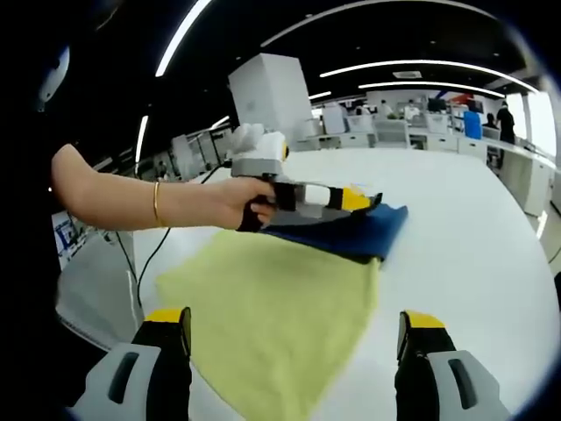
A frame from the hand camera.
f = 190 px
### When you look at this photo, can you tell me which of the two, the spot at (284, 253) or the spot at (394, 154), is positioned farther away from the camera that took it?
The spot at (394, 154) lies farther out.

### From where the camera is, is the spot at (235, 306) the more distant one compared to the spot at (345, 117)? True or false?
false

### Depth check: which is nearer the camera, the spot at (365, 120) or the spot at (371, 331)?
the spot at (371, 331)

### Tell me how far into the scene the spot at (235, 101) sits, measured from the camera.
Maybe 295 centimeters.

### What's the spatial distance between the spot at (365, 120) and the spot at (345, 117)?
Straight line: 35 centimeters.

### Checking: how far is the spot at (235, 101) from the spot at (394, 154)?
That's roughly 346 centimeters.

